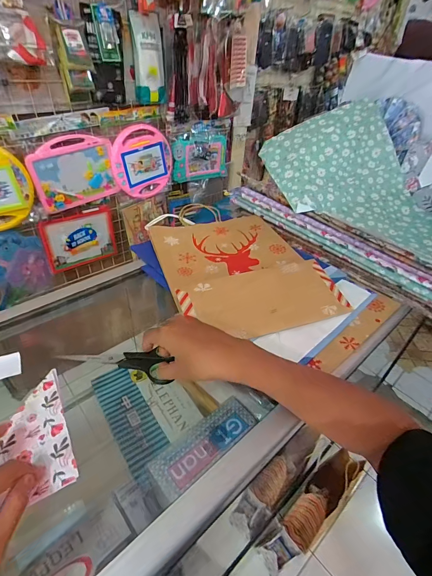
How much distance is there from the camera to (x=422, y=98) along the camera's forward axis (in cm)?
59.4

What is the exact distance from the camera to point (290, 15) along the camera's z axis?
146.2 centimetres

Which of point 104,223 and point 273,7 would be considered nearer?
point 104,223

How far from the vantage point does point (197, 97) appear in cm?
117.6

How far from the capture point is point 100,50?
93.6cm

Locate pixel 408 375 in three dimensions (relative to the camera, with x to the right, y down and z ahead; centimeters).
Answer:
(109.3, 49.4, 171.2)

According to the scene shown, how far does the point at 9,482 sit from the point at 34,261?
1.118 meters

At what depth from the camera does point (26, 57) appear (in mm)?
820

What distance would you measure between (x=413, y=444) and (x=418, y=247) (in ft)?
1.290

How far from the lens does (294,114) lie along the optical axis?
5.877 feet

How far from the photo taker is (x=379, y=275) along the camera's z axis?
0.522 meters

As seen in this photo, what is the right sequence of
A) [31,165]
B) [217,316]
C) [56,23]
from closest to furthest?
[217,316]
[56,23]
[31,165]

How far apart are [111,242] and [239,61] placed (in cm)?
89.9

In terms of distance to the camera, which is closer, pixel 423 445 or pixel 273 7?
pixel 423 445

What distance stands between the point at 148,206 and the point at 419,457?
1.308 m

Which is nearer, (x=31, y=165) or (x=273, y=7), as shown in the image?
(x=31, y=165)

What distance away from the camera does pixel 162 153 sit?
4.112 ft

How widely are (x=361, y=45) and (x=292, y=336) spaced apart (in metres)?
2.123

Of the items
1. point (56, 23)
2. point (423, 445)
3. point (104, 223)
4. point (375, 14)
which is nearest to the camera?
point (423, 445)

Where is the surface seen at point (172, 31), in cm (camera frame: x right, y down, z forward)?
(-14.2, -84.4, 99.4)

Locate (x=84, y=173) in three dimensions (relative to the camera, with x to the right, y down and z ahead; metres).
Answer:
(-0.490, -0.426, 1.123)

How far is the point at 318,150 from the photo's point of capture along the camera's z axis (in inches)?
24.62

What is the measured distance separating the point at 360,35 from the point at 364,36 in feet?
0.073
